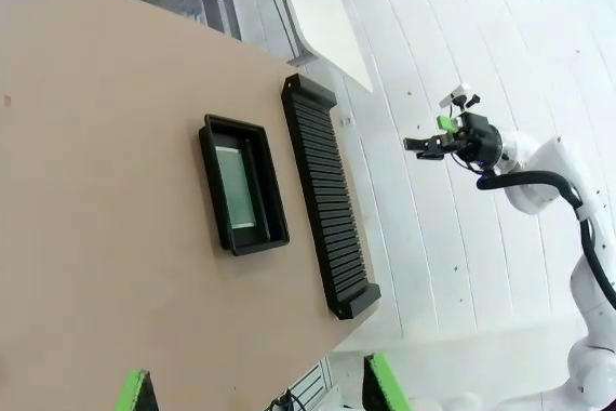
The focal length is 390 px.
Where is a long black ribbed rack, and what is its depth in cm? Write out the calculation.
Position in the image: (307, 101)
Endpoints: (302, 76), (357, 314)
Apparent size = √((357 - 302)² + (314 - 76)²) = 244 px
Actual size ≈ 47.4 cm
Depth = focal length × actual size / apparent size = 390 × 47.4 / 244 = 75.8 cm
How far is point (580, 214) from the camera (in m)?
0.504
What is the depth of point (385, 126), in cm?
180.7
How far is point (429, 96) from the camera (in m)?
1.656
